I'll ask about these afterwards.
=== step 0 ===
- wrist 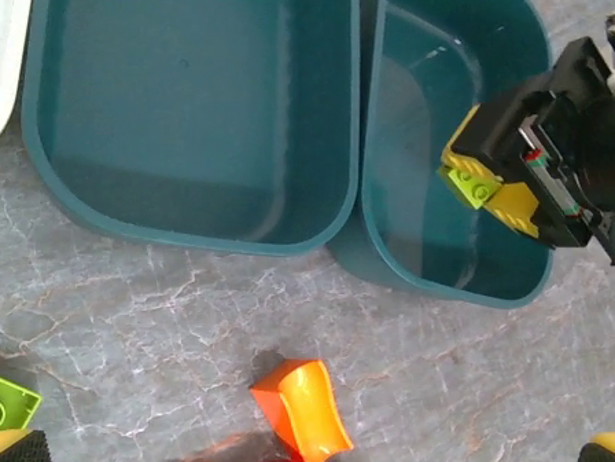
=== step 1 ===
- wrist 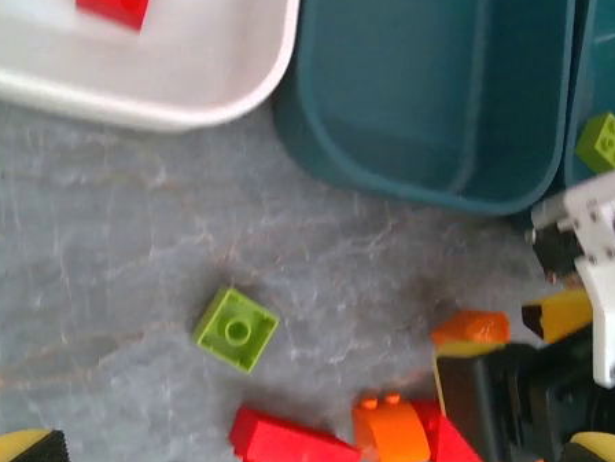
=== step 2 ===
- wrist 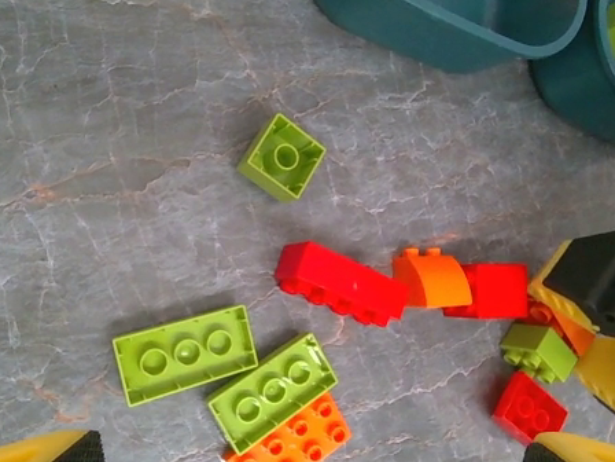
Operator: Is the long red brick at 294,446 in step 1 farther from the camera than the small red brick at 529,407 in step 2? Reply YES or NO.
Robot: NO.
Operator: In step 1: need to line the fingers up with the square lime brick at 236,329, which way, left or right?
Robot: left
